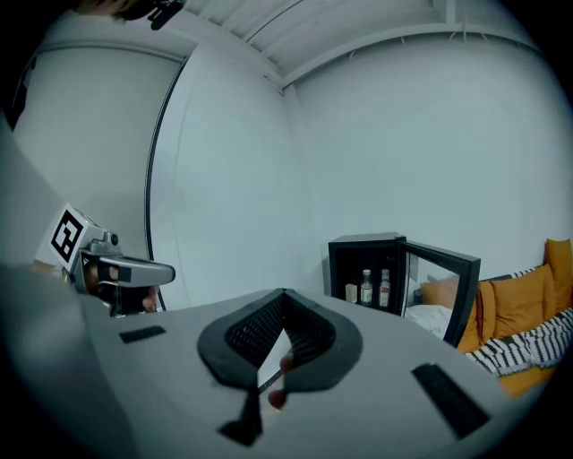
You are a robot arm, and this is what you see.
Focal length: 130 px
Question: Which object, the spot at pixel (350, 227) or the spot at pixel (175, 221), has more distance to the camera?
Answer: The spot at pixel (350, 227).

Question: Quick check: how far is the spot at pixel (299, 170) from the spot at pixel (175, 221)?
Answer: 1.017 metres.

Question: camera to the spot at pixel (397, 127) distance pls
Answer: 0.673 metres.

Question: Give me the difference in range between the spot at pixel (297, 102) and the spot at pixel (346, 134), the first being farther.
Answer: 0.223 metres.

